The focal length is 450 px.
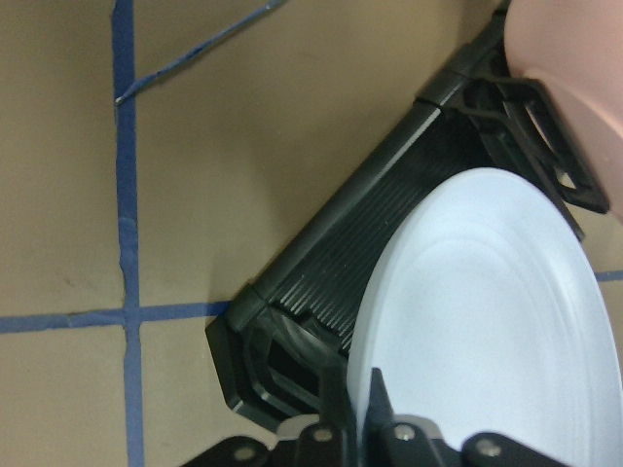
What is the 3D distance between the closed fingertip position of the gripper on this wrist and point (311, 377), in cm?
11.6

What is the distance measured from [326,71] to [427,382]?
17.5cm

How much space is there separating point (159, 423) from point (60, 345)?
0.08 metres

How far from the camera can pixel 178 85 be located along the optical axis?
232 millimetres

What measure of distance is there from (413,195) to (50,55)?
0.21 m

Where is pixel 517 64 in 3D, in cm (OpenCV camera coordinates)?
(10.9, -9.2, 24.3)

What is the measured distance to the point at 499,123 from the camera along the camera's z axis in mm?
250

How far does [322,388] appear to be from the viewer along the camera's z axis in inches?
5.63

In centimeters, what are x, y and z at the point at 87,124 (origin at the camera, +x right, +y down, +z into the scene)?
(-11.2, -5.5, 22.2)

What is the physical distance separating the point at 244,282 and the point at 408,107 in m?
0.15

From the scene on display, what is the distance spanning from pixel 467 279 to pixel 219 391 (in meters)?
0.18

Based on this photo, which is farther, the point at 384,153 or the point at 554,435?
the point at 384,153

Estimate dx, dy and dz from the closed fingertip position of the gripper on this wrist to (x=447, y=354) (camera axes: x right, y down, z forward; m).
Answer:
(0.046, -0.005, 0.037)

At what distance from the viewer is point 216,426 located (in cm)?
30.3

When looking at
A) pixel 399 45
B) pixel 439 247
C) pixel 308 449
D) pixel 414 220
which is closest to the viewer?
pixel 308 449

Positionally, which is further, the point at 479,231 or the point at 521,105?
the point at 521,105

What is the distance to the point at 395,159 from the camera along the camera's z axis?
27.1cm

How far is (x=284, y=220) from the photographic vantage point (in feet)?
0.90

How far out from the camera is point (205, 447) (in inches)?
12.00

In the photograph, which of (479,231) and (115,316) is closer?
(479,231)

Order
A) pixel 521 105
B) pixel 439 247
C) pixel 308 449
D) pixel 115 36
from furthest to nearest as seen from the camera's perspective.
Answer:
pixel 521 105 > pixel 115 36 > pixel 439 247 > pixel 308 449

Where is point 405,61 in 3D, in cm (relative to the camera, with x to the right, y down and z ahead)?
(5.5, -10.5, 27.3)

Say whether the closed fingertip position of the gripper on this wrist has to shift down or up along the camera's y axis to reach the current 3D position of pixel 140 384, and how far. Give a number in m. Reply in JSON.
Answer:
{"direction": "down", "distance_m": 0.033}

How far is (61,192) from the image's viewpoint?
227mm

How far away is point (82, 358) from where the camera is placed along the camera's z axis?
0.26 meters

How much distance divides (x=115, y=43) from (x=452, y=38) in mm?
194

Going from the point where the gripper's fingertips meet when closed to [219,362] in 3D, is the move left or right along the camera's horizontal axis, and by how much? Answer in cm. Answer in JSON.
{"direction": "left", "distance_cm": 6.6}
